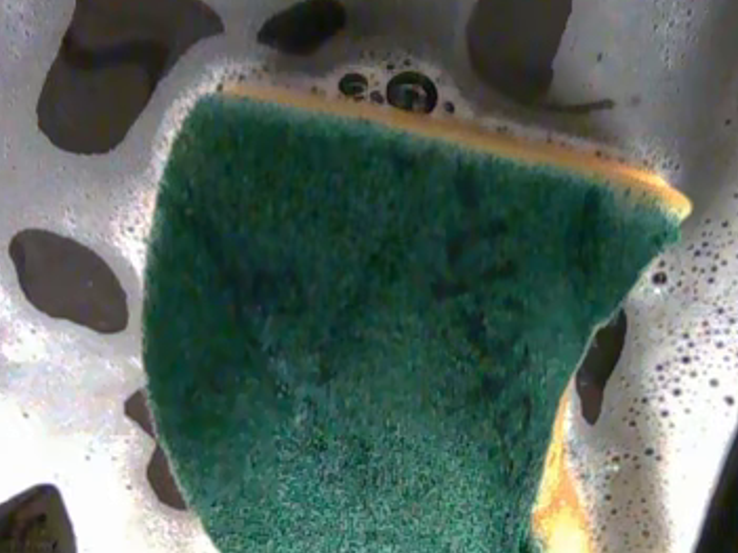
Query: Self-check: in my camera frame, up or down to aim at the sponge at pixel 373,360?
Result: up
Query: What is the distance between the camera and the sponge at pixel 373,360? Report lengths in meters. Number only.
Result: 0.086
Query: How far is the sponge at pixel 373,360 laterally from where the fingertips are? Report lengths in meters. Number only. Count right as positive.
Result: -0.004
